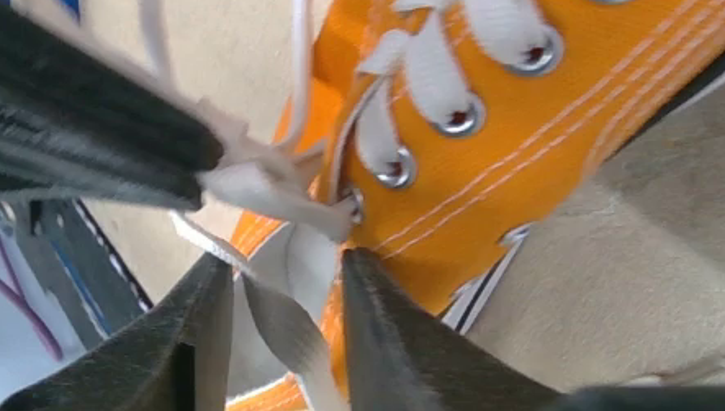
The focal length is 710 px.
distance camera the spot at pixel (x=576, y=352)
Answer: The z-distance from the camera to the spot at pixel (x=576, y=352) is 18.6 cm.
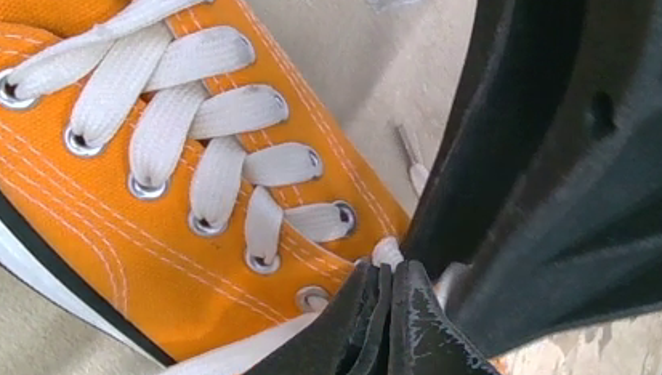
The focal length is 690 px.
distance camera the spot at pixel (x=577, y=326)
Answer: The z-distance from the camera to the spot at pixel (x=577, y=326) is 15.9 cm.
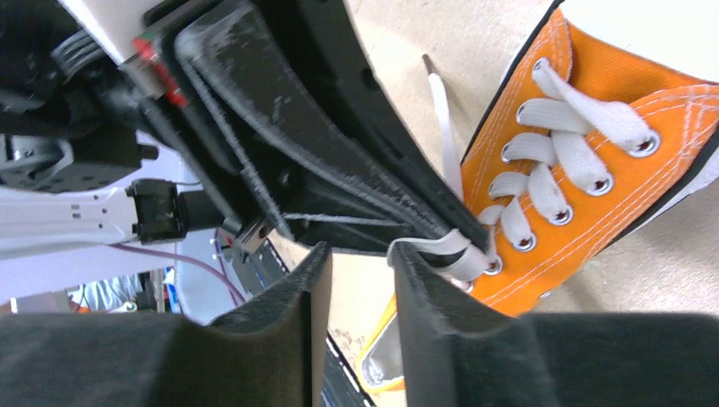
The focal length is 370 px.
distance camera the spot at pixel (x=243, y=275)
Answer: The z-distance from the camera to the spot at pixel (x=243, y=275) is 55.9 cm.
